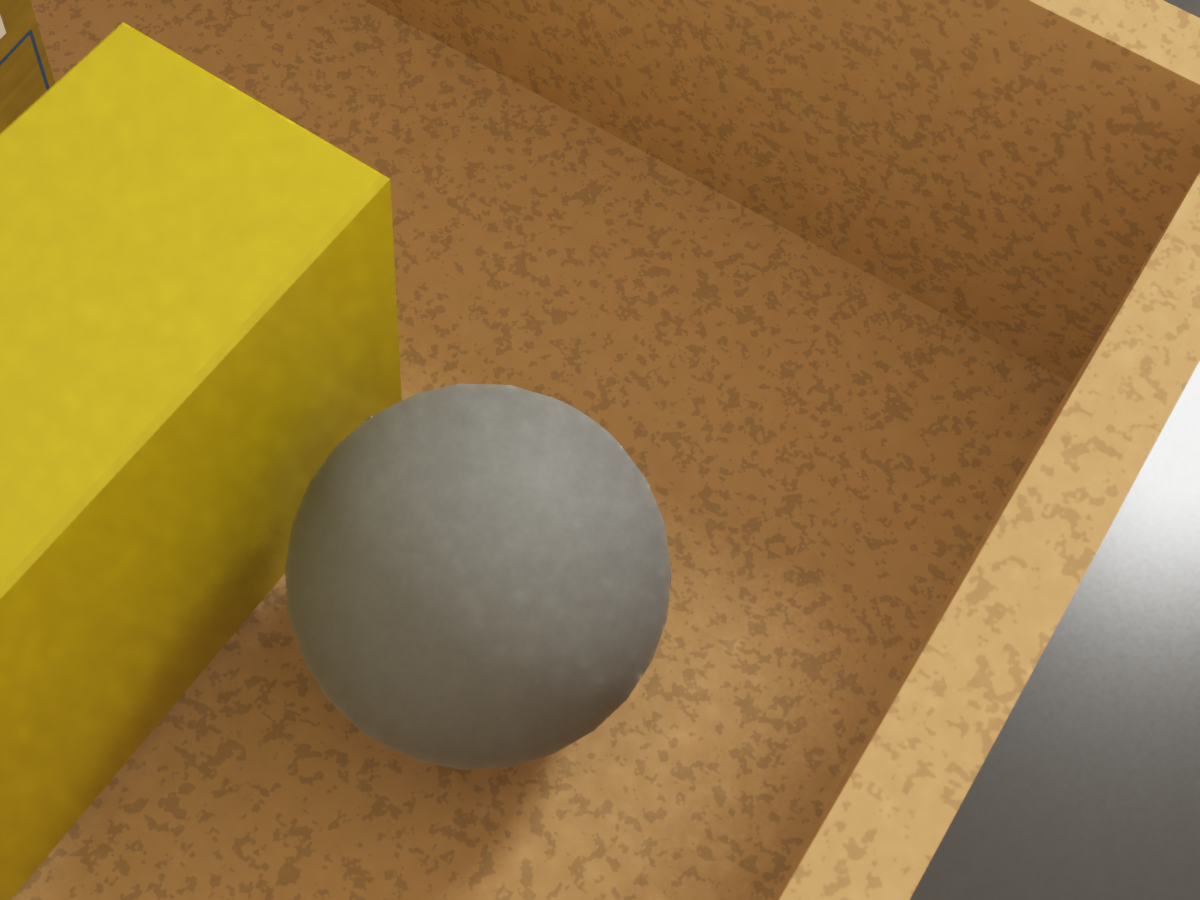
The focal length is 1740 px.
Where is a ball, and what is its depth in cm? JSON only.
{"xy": [478, 576], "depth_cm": 21.4}
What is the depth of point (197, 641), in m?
0.249
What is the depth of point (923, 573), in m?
0.275
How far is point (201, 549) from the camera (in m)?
0.233
